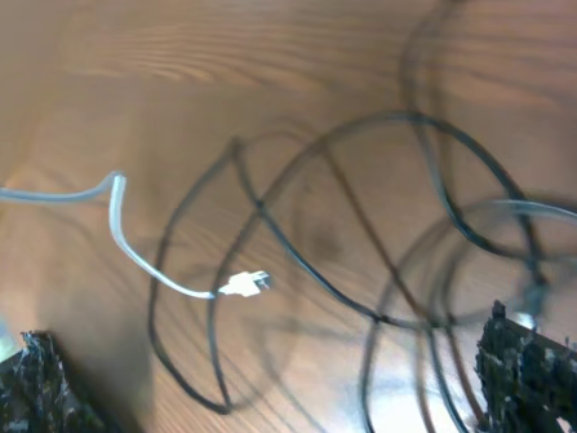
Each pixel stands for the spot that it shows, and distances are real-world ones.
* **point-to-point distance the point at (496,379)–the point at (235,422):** 29.9 cm
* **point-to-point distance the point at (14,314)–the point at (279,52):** 58.7 cm
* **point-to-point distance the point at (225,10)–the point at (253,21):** 6.2 cm
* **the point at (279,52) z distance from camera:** 42.0 cm
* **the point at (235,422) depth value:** 34.4 cm
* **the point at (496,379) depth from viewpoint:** 9.2 cm
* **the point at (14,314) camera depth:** 64.5 cm
